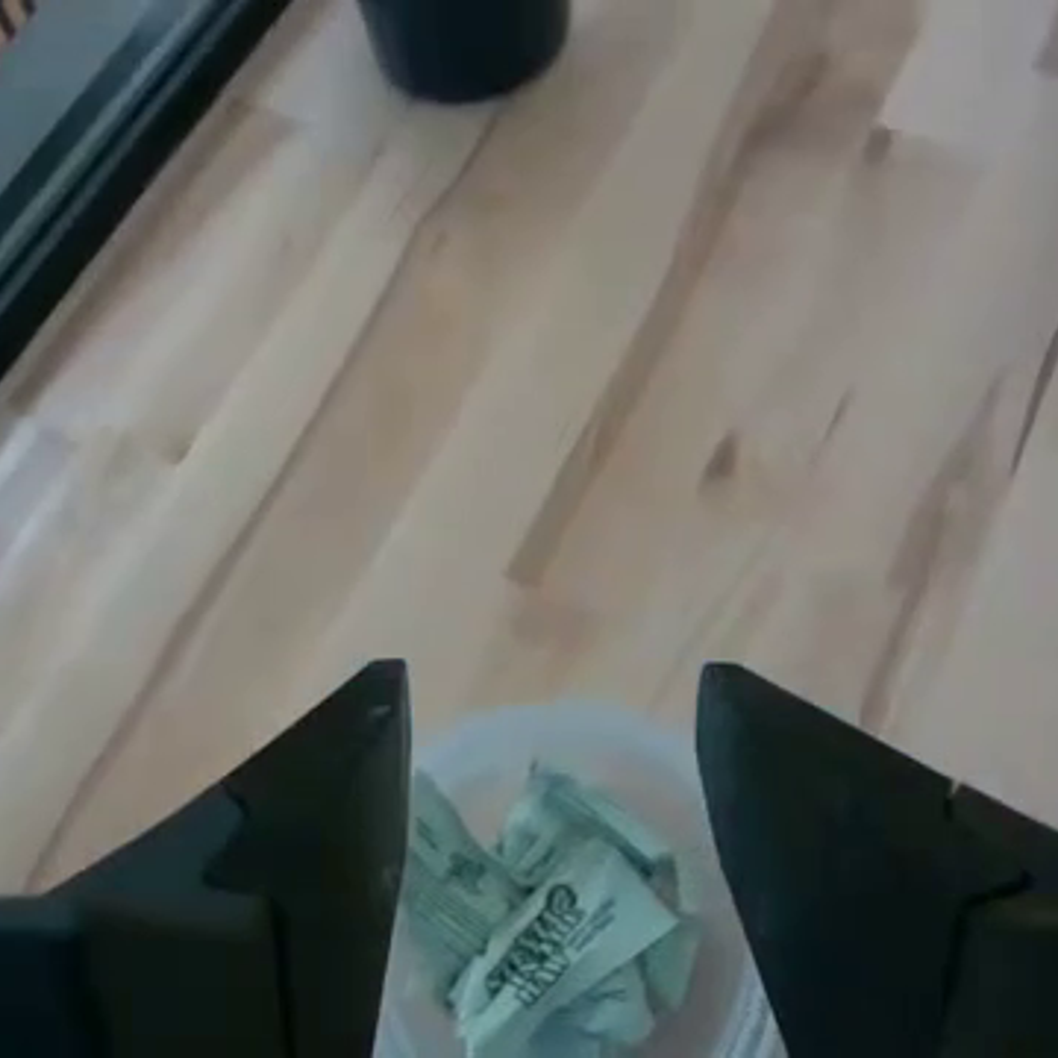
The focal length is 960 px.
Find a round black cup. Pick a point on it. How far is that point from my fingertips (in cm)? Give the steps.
Where the fingertips would meet: at (557, 704), depth: about 11.0 cm
Round black cup: at (465, 48), depth: about 37.6 cm
Forward = object depth - fingertip depth = 37.6 - 11.0 = 26.6 cm
Right of the fingertips: about -1.2 cm
Down from the fingertips: about -21.4 cm
Straight-line distance = sqrt(forward^2 + right^2 + down^2) = sqrt(26.6^2 + (-1.2)^2 + (-21.4)^2) = 34.2 cm
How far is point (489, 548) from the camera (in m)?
0.32
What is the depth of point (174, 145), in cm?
41.8
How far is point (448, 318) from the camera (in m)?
0.36
